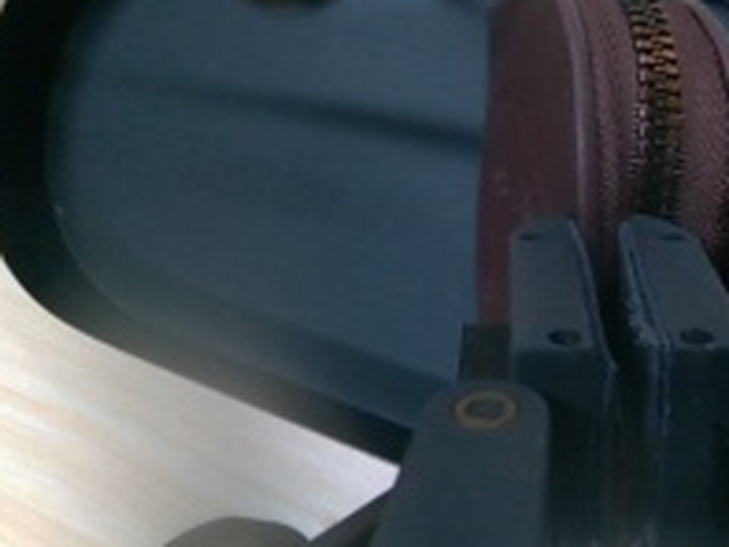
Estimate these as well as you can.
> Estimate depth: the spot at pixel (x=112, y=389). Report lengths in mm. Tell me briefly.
316 mm.
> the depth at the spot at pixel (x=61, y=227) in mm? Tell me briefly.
Close to 330 mm.
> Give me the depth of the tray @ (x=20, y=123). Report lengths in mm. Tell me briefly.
Approximately 327 mm.
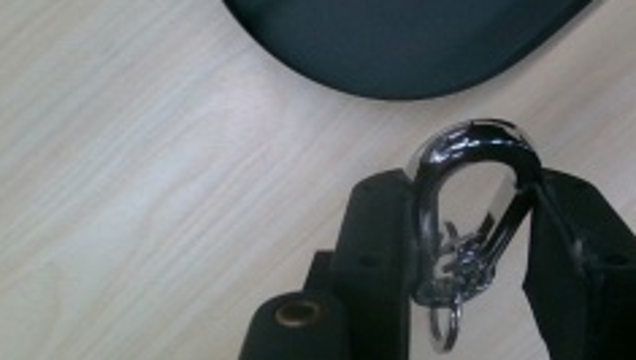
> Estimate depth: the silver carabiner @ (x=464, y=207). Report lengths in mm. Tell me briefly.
245 mm.
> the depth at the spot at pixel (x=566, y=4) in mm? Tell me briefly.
Close to 230 mm.
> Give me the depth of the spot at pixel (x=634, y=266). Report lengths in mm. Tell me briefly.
Approximately 69 mm.
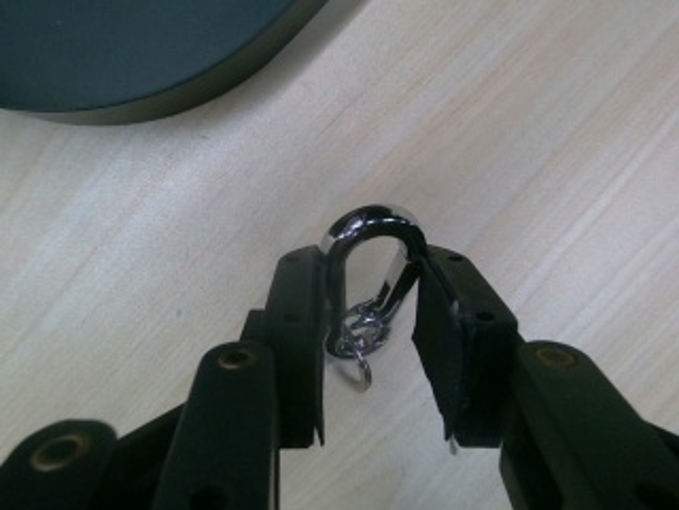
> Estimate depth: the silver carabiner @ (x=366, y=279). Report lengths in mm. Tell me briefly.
136 mm.
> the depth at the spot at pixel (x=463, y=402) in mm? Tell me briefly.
Close to 78 mm.
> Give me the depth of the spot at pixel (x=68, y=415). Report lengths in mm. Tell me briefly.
Approximately 141 mm.
